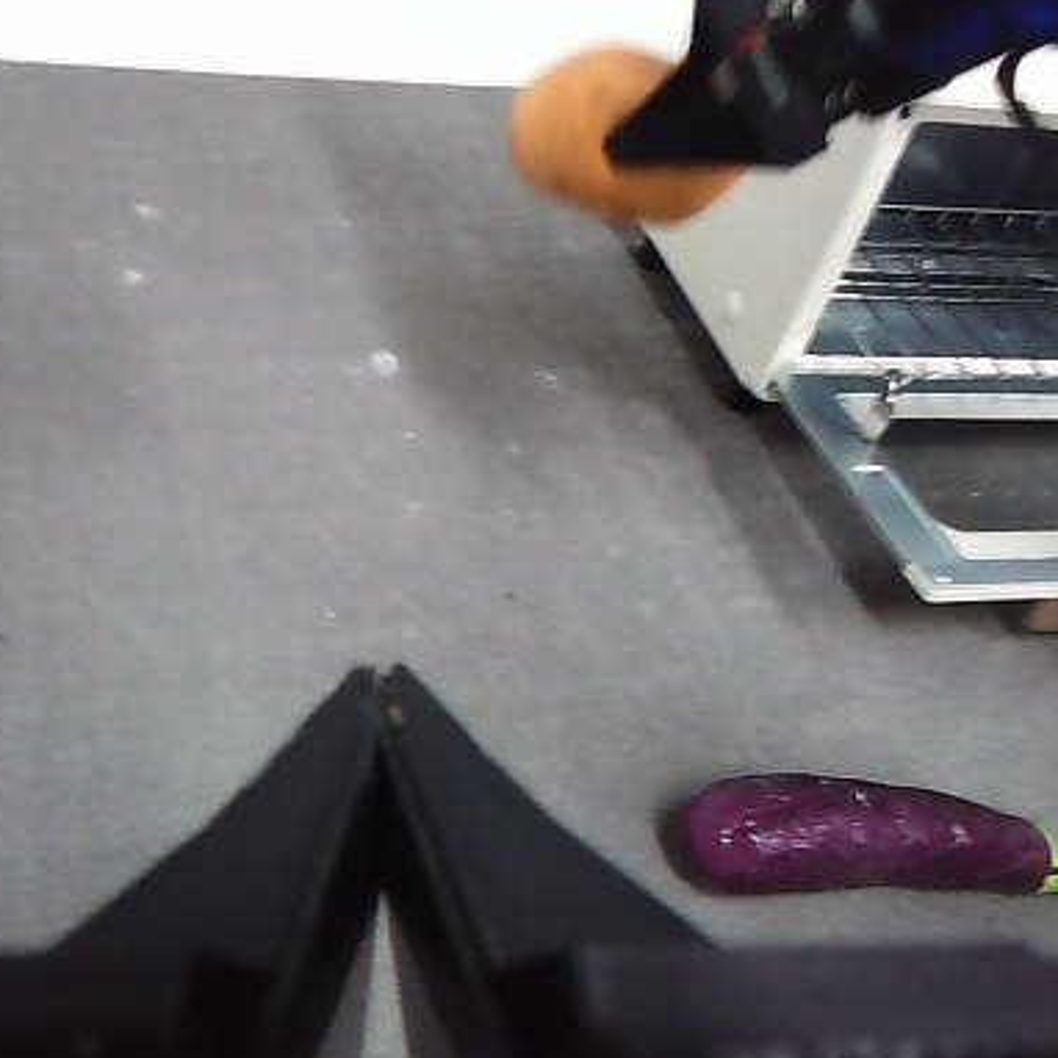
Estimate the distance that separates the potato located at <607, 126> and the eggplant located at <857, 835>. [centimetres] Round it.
I get 28 centimetres.
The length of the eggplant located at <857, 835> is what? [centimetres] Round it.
Probably 15 centimetres.
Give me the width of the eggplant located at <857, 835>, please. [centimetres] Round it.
It measures about 4 centimetres.
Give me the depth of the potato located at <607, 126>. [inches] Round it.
19 inches or so.
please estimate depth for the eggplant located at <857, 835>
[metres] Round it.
0.45 metres.
